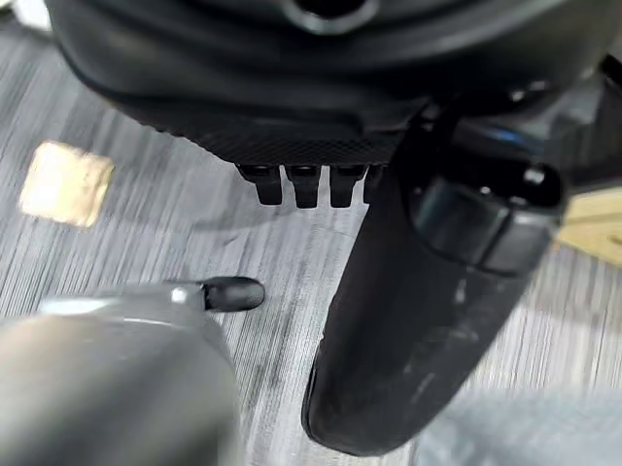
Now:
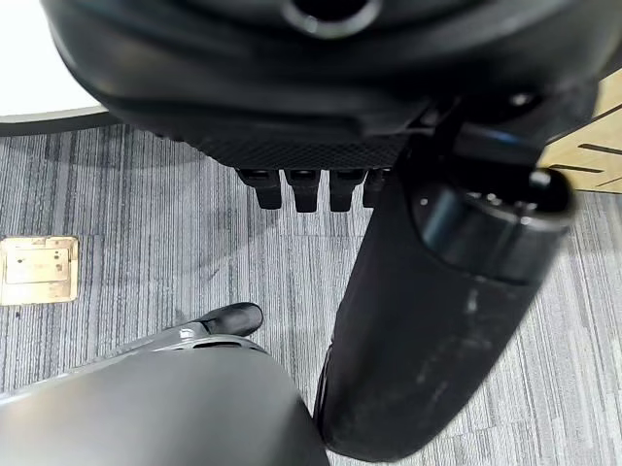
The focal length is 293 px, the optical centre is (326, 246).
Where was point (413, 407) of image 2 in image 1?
on the gripper
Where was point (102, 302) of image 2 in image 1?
[117, 235]
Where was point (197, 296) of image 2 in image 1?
[208, 258]
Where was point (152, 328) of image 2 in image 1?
[156, 276]
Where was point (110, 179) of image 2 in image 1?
hidden
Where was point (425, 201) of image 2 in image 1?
on the gripper
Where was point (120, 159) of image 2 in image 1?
hidden
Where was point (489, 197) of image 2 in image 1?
on the gripper
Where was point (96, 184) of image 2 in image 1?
hidden
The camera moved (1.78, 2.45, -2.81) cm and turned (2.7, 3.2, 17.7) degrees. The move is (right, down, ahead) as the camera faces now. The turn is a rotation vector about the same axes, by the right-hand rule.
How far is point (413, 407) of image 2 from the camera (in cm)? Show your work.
Match in image 1: it moves with the camera, so can't triangulate
Depth by eye ≈ 6.2 cm
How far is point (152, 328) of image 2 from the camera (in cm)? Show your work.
Match in image 1: (156, 276)
Lens distortion: small
Corrected for the turn = (156, 276) rotated by (-2.7, -3.2, -17.7) degrees = (152, 346)
Shift in y = 346 − 328 = 18 px
Pixels from centre = 346 − 246 = 100 px
Depth = (focal length × move down − pixels from centre × move ahead) ÷ shift = (293 × 2.45 − 100 × (-2.81)) ÷ 18 = (717.85 − (-281)) ÷ 18 = 998.85 ÷ 18 = 55.5 cm
